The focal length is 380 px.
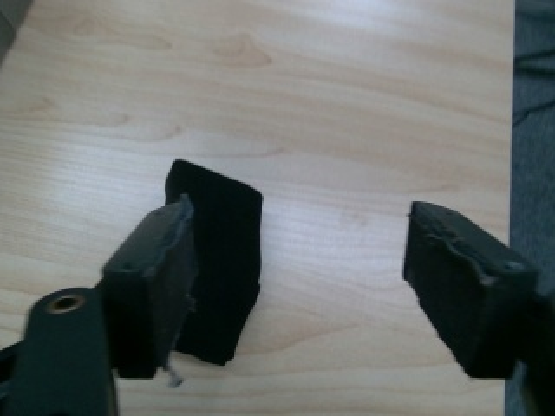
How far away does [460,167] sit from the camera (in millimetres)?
244

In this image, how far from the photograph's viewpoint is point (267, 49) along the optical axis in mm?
253

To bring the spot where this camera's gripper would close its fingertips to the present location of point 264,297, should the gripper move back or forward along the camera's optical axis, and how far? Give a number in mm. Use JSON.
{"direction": "forward", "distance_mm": 100}

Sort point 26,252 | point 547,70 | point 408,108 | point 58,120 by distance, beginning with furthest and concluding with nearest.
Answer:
point 547,70, point 408,108, point 58,120, point 26,252

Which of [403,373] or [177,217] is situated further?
[403,373]

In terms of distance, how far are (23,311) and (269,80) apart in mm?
198

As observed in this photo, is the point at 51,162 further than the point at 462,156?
No

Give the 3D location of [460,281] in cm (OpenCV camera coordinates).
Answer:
(3.6, 1.4, 7.4)

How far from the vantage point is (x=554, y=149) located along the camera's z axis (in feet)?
3.21

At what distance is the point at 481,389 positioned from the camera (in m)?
0.21

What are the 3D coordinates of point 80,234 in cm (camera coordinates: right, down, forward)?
(-11.2, 1.5, 21.2)

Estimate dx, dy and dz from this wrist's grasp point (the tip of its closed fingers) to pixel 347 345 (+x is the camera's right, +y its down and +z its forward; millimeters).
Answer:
(32, 70, 98)

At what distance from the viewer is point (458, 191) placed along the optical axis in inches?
9.46

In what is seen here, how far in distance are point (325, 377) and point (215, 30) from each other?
228mm

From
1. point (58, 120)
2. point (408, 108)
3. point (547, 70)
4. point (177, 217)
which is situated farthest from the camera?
point (547, 70)

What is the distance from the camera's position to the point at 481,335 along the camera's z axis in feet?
0.23

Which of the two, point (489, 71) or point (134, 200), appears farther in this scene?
point (489, 71)

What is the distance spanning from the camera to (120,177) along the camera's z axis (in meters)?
0.22

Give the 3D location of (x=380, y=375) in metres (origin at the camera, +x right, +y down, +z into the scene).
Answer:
(0.057, 0.092, 0.208)

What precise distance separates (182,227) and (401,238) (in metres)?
0.17

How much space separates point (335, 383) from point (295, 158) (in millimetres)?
132

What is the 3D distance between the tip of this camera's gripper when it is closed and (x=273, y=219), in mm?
112

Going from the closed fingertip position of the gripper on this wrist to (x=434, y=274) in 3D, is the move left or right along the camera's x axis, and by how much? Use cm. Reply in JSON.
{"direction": "right", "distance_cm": 2.8}

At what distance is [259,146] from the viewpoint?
235mm

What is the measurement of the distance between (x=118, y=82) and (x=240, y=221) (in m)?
0.12

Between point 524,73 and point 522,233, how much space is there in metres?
0.45

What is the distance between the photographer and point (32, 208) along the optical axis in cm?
21.3
